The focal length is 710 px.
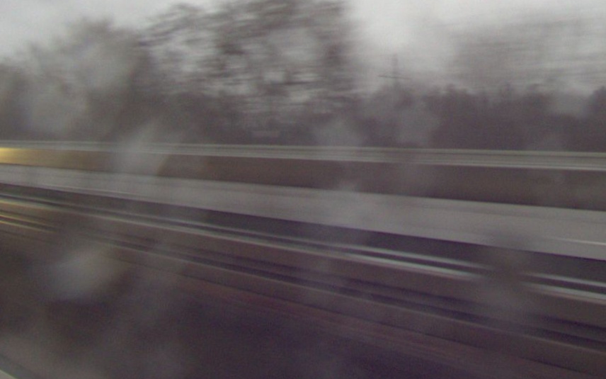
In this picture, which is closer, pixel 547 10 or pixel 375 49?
pixel 547 10

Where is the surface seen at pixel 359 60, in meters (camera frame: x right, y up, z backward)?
(2.25, 4.86, -27.06)

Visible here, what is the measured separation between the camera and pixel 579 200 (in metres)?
2.96

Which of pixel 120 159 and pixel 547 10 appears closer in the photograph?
pixel 547 10

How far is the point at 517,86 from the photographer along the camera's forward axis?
2229 cm

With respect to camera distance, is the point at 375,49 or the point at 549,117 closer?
the point at 549,117

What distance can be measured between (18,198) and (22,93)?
43761 mm

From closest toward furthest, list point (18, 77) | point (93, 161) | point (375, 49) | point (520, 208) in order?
1. point (520, 208)
2. point (375, 49)
3. point (93, 161)
4. point (18, 77)

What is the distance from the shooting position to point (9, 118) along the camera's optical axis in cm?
4940

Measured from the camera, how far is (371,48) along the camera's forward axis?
87.9ft

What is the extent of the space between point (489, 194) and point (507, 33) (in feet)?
65.2

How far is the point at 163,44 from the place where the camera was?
34188 millimetres

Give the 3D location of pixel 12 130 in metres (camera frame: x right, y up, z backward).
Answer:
(-20.40, 4.22, -52.82)

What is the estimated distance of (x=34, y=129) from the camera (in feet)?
158

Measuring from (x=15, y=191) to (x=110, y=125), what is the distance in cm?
3605

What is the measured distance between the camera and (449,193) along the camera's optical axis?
3527mm

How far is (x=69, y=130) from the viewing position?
4518cm

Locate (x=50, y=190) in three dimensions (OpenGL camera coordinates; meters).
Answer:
(-2.46, 0.02, -7.37)

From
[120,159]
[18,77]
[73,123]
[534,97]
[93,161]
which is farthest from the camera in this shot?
[18,77]

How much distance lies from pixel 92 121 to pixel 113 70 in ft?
13.3

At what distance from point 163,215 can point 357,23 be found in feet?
61.7

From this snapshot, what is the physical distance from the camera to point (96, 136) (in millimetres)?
44395

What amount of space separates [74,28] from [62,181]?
50381 mm
